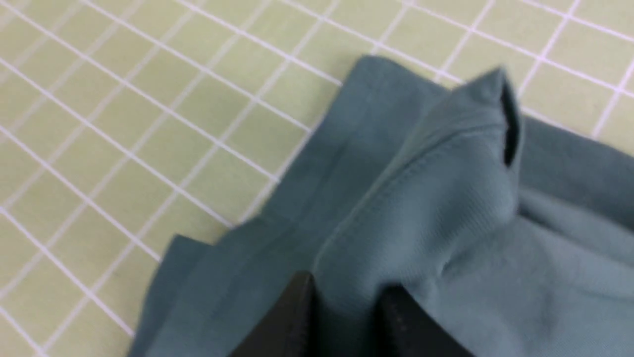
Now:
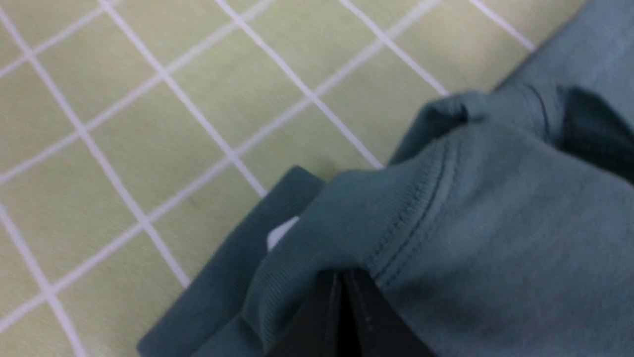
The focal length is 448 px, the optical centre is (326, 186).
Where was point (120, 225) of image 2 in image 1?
[64, 303]
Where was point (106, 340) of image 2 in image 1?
out of view
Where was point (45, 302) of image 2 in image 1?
out of view
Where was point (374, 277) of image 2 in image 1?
on the gripper
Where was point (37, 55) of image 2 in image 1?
out of view
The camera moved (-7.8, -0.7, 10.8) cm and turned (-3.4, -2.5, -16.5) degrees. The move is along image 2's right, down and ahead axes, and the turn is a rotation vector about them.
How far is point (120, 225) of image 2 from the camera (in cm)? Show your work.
Same point in image 1: (64, 303)
Lens distortion: small
Without the rotation = (64, 303) rotated by (3.4, 2.5, 16.5) degrees = (74, 199)
Parallax in x = 74 - 120 = -46 px
Pixels from centre = 74 - 326 = -252 px
Depth = (focal length * move right - pixels from centre * move ahead) / parallax = (448 * (-7.8) - (-252) * 10.8) / (-46) = (-3494.4 - (-2721.6)) / (-46) = -772.8 / (-46) = 16.8 cm
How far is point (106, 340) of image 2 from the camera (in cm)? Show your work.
Same point in image 1: out of view, so can't triangulate
Estimated depth: about 15.3 cm
